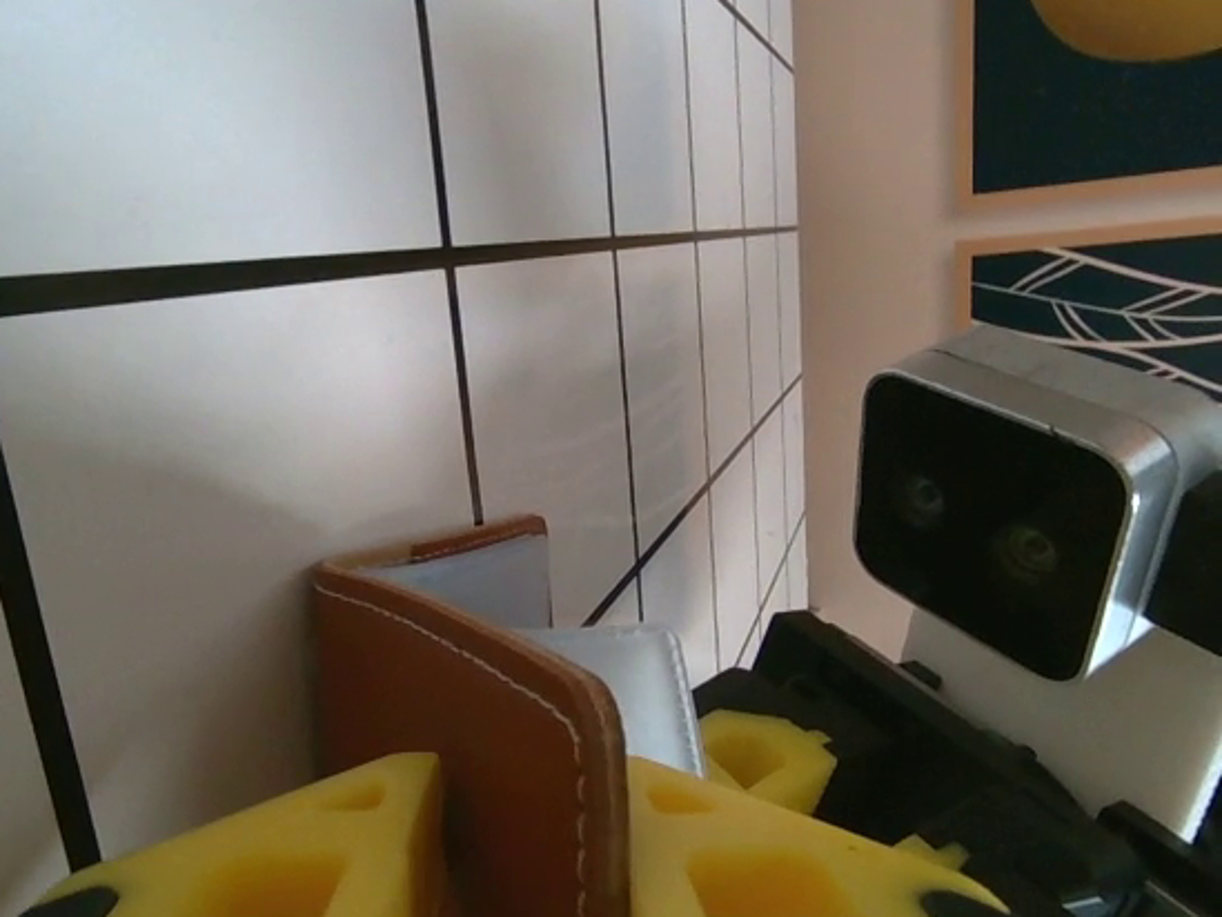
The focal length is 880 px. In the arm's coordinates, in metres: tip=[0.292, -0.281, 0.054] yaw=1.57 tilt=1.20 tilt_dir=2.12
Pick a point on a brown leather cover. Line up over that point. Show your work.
Brown leather cover: at (521, 715)
Going straight down, the gripper lands at: (195, 746)
Gap right in the image ≈ -0.015 m (measured in the arm's xy plane; from this camera angle, the point appears right of the landing spot)
Gap up in the image ≈ 0.012 m
Image right, in the arm's axes = (cos(yaw), sin(yaw)) = (cos(1.57), sin(1.57)) = (0.001, 1.000)
Image up, in the arm's axes = (-sin(yaw), cos(yaw)) = (-1.000, 0.001)
Move = gap right × image right + gap up × image up = -0.015 × (0.001, 1.000) + 0.012 × (-1.000, 0.001) = (-0.012, -0.015) m
Target = tip + move = (0.292, -0.281) + (-0.012, -0.015) = (0.280, -0.296) m
Distance to move = √((-0.012)² + (-0.015)²) = 0.019 m
Lined up already (within 0.02 m)? 0.019 < 0.02, so yes
